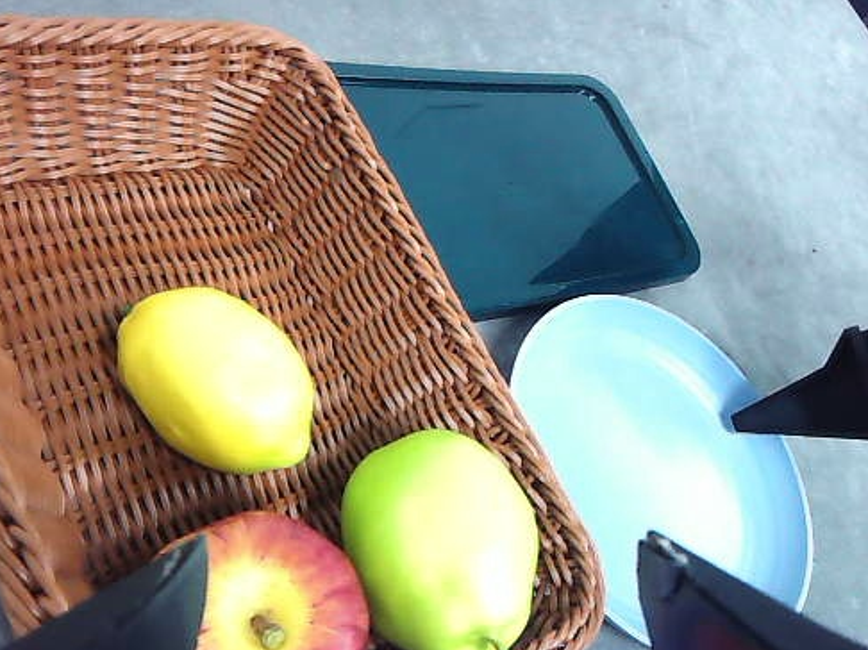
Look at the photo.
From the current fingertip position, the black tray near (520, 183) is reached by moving 5.6 centimetres right, 2.1 centimetres up and 39.8 centimetres forward.
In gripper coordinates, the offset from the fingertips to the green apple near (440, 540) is 0.4 centimetres right, 6.4 centimetres down and 12.4 centimetres forward.
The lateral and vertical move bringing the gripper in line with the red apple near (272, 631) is 4.5 centimetres left and 7.5 centimetres down.
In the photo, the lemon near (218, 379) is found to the left of the gripper.
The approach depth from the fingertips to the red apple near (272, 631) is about 9.2 centimetres.
